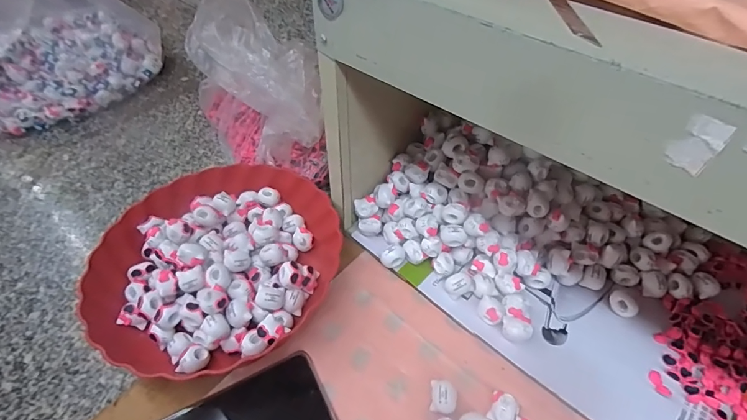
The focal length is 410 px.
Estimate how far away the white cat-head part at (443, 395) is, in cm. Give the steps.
Edge pixels: (443, 380), (444, 414)
Real span ≈ 2.9 cm
Apparent span = √((444 - 443)² + (414 - 380)²) = 34 px
Distance from the camera = focal length × real span / apparent span = 410 × 2.9 / 34 = 35.0 cm
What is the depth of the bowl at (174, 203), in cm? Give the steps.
Edge pixels: (83, 272), (337, 271)
Real span ≈ 26.3 cm
Apparent span = √((337 - 83)² + (272 - 271)²) = 254 px
Distance from the camera = focal length × real span / apparent span = 410 × 26.3 / 254 = 42.5 cm
